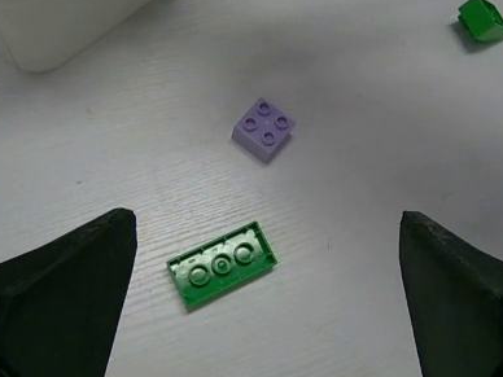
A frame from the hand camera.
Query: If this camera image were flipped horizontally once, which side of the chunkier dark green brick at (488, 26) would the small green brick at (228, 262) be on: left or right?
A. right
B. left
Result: A. right
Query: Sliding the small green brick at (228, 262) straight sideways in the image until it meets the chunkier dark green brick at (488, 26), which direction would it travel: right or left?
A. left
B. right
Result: B. right
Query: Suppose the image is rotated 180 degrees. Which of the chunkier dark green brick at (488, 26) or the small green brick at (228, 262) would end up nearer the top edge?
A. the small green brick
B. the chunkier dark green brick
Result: A. the small green brick
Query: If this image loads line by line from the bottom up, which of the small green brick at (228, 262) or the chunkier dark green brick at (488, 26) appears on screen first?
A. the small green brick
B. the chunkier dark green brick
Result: A. the small green brick
